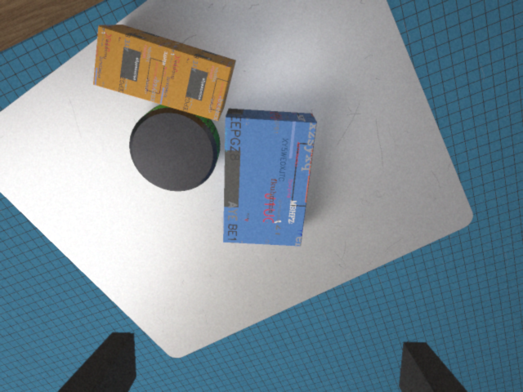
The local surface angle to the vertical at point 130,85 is 90°.
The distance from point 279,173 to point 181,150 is 0.097 m.
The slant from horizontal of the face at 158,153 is 0°.
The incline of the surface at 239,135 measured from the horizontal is 0°.
